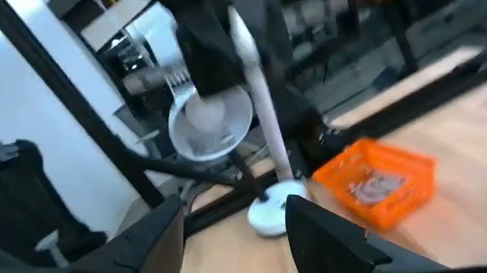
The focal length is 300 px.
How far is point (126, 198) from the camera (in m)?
3.57
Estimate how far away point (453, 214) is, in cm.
37.0
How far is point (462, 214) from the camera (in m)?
0.36
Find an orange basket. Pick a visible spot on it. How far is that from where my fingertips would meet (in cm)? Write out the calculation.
Where the fingertips would meet: at (239, 206), depth ≈ 10.9 cm
Orange basket: at (367, 158), depth ≈ 51.5 cm
Ahead = object depth − fingertip depth = 51.5 − 10.9 = 40.6 cm
Right of the fingertips ≈ 26.4 cm
Down from the fingertips ≈ -1.5 cm
Total distance = √(ahead² + right² + down²) = √(40.6² + 26.4² + (-1.5)²) = 48.5 cm
